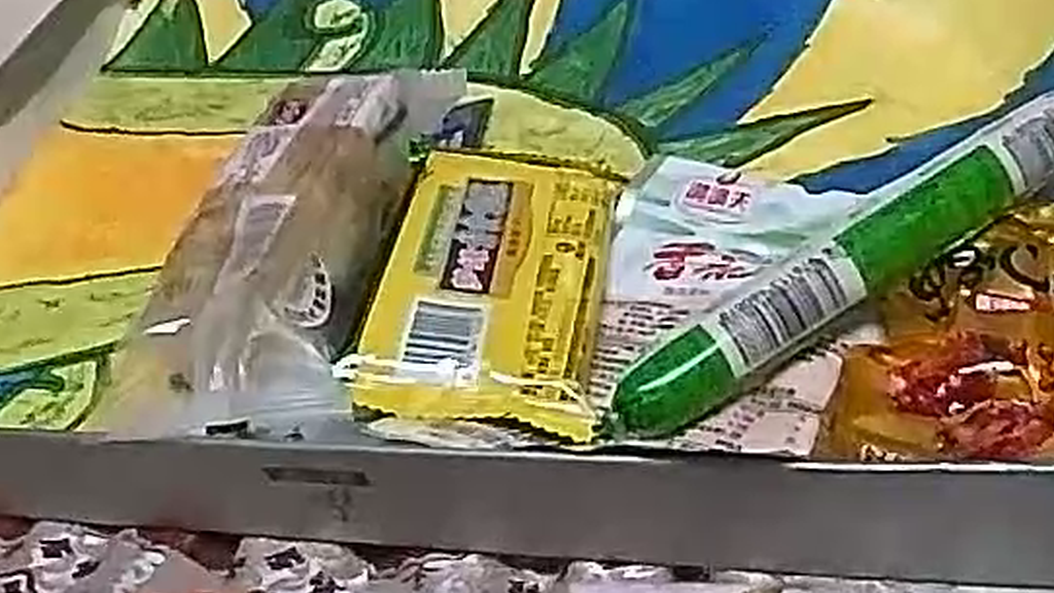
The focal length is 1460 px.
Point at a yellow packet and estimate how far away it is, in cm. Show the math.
Location: (491, 298)
Edge pixels: (382, 280), (600, 305)
Size in pixels = sqrt((600 - 382)^2 + (305 - 280)^2) = 219 px
Real size: about 5.0 cm
Depth = focal length * real size / size in pixels = 1460 * 5.0 / 219 = 33.3 cm
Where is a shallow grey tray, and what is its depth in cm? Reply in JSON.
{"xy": [664, 508], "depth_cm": 28.1}
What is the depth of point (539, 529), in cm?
29.6
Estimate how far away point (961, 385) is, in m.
0.300
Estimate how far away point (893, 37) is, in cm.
42.3
